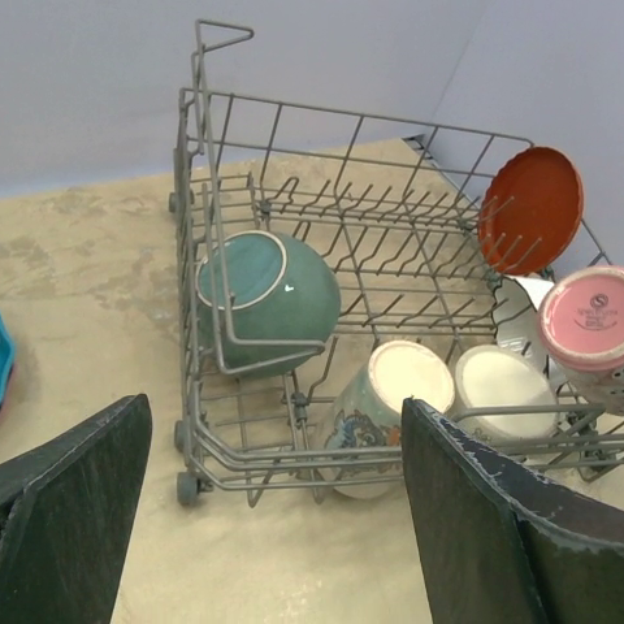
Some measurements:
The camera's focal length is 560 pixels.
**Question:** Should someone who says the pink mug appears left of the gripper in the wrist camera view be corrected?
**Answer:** yes

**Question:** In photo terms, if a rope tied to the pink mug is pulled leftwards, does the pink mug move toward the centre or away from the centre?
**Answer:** toward the centre

